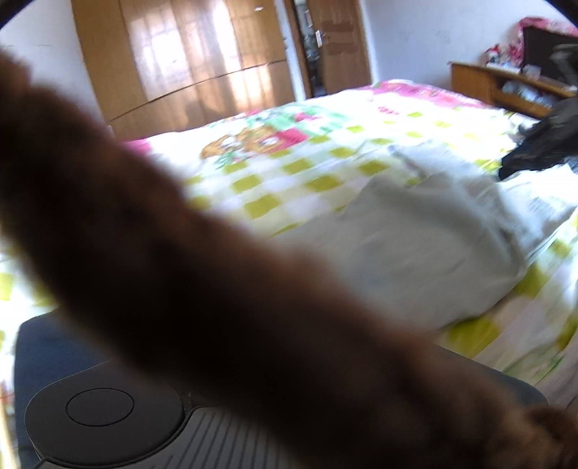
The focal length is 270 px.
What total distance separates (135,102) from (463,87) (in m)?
2.49

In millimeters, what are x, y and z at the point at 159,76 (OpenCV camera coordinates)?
(-1080, -1418, 1685)

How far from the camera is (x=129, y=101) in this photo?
1.71 meters

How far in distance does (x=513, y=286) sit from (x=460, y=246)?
79 millimetres

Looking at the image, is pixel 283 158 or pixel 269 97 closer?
pixel 283 158

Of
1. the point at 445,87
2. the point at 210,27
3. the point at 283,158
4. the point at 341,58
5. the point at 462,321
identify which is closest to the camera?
the point at 462,321

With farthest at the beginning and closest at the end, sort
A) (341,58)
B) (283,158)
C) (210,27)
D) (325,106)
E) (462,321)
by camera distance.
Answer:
1. (341,58)
2. (210,27)
3. (325,106)
4. (283,158)
5. (462,321)

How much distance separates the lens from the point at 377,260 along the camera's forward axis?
285 mm

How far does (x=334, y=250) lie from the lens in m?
0.31

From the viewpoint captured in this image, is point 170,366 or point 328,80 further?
point 328,80

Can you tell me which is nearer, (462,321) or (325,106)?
(462,321)

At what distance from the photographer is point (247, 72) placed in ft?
6.27

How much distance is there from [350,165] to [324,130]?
0.27 meters

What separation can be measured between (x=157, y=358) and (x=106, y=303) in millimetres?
23

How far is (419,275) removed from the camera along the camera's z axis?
0.844 feet

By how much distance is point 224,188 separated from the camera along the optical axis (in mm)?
532

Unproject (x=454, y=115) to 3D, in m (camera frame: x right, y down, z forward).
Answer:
(0.517, -0.426, 0.664)

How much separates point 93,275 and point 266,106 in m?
2.44

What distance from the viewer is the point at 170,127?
6.500 ft

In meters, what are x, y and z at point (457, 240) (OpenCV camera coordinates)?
(0.191, -0.010, 0.267)

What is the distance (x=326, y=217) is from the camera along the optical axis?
363 mm

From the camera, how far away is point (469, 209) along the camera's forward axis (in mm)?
287

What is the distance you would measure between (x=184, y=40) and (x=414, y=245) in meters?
2.35
